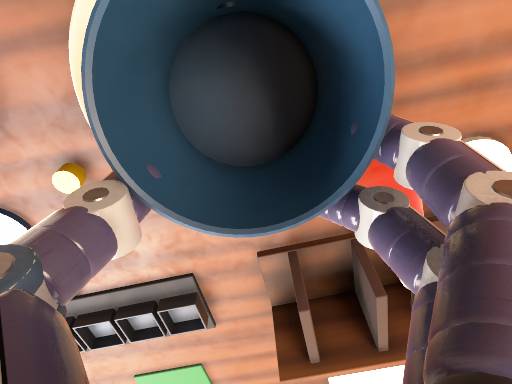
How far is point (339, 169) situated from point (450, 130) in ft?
0.11

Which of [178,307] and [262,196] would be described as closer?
[262,196]

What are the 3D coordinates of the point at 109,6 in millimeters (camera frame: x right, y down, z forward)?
(-40, -50, 93)

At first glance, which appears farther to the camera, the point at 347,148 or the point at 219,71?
the point at 219,71

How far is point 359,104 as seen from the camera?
119 mm

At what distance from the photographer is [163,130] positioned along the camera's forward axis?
0.16m

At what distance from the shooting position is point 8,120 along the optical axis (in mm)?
337

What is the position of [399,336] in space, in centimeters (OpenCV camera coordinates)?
(17.1, 17.2, 40.6)

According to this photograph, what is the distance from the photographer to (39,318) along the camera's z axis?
6.6 cm

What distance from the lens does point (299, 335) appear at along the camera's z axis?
1.429 ft

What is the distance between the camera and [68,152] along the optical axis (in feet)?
1.18

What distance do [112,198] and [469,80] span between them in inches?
14.44

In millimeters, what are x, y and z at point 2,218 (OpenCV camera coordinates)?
(-288, 30, 388)

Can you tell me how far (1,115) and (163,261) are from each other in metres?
0.24

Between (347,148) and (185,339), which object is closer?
(347,148)

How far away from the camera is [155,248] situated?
1.420 ft

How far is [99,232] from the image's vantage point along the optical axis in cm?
9.4

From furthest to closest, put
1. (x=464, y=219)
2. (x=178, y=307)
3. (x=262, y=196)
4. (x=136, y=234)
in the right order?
(x=178, y=307) → (x=262, y=196) → (x=136, y=234) → (x=464, y=219)

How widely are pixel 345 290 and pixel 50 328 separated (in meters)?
0.45

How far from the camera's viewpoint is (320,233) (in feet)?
1.42

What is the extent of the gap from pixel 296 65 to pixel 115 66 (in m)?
0.10

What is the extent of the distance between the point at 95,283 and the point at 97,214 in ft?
1.38

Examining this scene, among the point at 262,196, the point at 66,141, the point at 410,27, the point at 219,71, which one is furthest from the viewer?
the point at 66,141
